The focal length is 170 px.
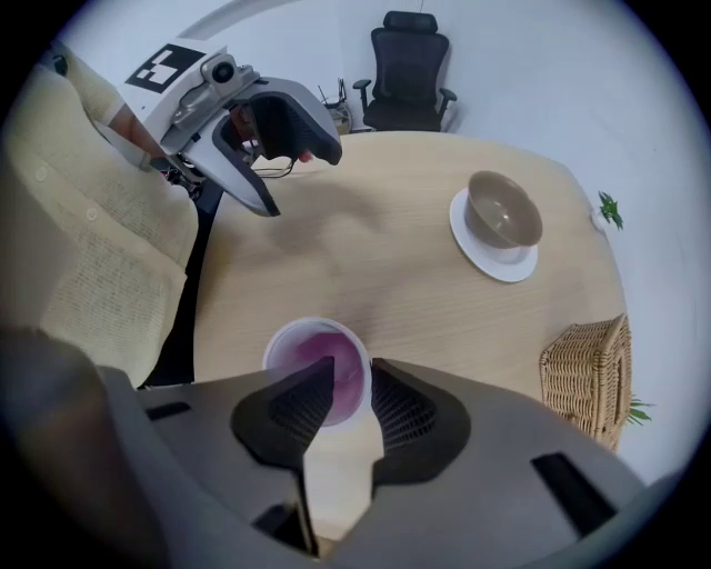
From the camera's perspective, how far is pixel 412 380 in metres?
0.075

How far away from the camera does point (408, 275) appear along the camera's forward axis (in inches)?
7.67

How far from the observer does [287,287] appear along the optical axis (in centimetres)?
20.3

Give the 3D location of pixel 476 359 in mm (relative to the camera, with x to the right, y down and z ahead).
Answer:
(142, 95, 159)

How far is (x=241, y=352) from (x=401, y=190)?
31.9cm

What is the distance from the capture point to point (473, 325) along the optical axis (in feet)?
0.559

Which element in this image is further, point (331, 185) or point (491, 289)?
point (331, 185)

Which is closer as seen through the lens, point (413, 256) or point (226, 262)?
point (413, 256)

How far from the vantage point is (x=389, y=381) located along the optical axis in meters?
0.087

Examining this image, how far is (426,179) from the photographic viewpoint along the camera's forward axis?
0.775 ft

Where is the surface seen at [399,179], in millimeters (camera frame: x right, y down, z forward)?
(72, -156, 239)

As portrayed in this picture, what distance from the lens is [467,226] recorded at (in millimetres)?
199

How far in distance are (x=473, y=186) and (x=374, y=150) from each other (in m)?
0.189

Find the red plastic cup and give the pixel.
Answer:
(314, 356)

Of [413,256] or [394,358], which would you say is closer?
[394,358]

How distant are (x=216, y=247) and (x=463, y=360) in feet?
1.289

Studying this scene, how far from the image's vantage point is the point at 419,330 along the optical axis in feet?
0.576

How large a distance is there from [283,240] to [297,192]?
9.0 centimetres
